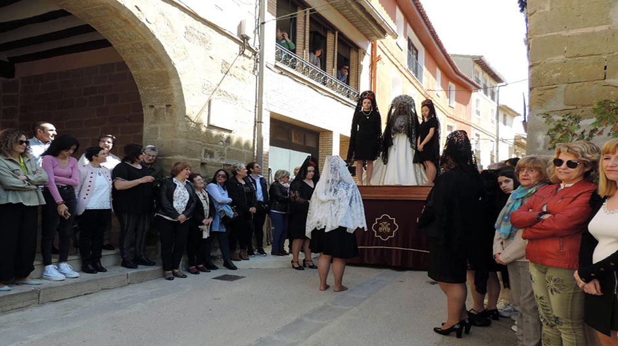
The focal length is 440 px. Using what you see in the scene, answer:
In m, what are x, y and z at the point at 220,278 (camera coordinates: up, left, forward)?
(-1.40, 1.18, 5.83)

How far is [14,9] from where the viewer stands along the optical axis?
7.56m

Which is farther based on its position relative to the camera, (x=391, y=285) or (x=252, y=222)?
(x=252, y=222)

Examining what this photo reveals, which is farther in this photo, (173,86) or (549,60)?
(173,86)

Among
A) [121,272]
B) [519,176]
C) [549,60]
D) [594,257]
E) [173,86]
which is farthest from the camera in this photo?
[173,86]

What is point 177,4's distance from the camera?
6.37 metres

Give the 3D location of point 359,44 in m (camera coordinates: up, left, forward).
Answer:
(3.91, -1.53, 13.26)

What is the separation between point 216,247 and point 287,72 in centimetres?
429

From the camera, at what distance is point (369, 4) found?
11938 mm

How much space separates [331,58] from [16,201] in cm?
906

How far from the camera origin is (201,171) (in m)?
6.92

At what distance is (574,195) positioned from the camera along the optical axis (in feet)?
8.73

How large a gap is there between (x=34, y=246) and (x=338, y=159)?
3.40 meters

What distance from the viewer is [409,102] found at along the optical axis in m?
7.44

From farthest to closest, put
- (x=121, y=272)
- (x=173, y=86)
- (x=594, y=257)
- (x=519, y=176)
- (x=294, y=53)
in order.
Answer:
(x=294, y=53)
(x=173, y=86)
(x=121, y=272)
(x=519, y=176)
(x=594, y=257)

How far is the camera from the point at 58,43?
8742 mm

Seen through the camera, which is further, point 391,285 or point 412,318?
point 391,285

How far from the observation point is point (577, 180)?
8.93 feet

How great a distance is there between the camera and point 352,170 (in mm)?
7777

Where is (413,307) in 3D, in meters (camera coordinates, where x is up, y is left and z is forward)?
(-1.40, -1.09, 4.53)

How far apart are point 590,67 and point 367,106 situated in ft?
12.1

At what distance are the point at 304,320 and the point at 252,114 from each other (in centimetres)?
485

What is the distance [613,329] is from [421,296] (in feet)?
9.17
